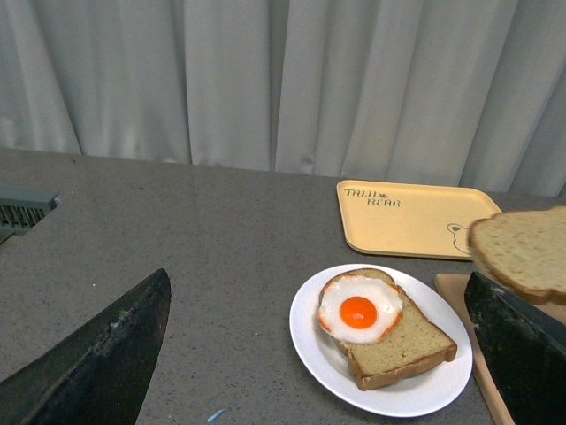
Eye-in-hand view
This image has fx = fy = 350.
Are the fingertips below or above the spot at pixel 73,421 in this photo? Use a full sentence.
The fingertips appear above the spot at pixel 73,421 in the photo.

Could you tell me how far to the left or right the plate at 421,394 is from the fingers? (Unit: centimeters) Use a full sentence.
The lateral offset of the plate at 421,394 from the gripper fingertips is 12.4 centimeters right.

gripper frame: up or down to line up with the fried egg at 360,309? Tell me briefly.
You'd move down.

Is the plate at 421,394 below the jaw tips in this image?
Yes.

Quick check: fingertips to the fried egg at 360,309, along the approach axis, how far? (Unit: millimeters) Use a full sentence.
Measured along the approach axis, the fingertips are short of the fried egg at 360,309 by 200 millimeters.

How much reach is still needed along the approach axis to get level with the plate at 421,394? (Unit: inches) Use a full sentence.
The fingertips would come level with the plate at 421,394 after a forward move of 5.0 inches.

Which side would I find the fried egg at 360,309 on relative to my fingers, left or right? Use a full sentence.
To center on the fried egg at 360,309, the arm must translate right.

